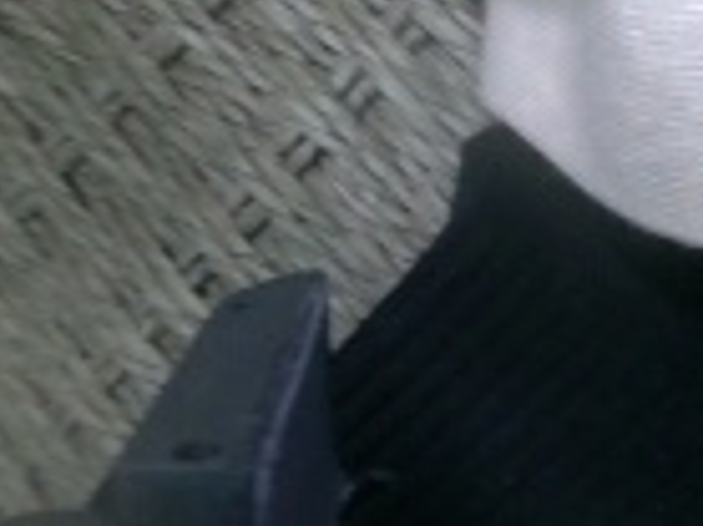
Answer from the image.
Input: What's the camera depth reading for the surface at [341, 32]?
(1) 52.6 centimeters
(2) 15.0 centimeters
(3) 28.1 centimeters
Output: 2
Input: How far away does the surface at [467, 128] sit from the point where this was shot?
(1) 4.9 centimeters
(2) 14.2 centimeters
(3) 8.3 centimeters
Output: 2
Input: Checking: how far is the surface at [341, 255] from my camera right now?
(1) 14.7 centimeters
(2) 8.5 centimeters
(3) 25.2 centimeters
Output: 1
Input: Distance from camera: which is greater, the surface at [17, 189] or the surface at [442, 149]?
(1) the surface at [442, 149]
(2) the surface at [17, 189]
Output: 2
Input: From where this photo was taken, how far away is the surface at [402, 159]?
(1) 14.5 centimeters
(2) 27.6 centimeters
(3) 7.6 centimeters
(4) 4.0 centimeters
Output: 1
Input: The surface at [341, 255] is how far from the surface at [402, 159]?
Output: 1.5 centimeters.
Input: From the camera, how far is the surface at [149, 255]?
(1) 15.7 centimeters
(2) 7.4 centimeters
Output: 1
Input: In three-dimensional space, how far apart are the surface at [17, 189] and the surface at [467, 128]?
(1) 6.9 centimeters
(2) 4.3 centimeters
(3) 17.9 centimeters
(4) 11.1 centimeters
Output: 1
